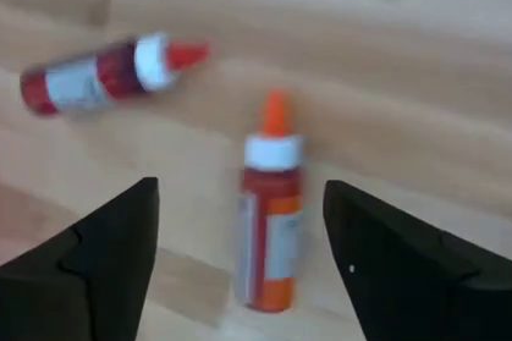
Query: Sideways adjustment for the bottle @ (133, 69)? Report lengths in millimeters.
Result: Maybe 50 mm to the left.
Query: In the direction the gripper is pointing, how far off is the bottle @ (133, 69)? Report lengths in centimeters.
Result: 11.9 cm or so.
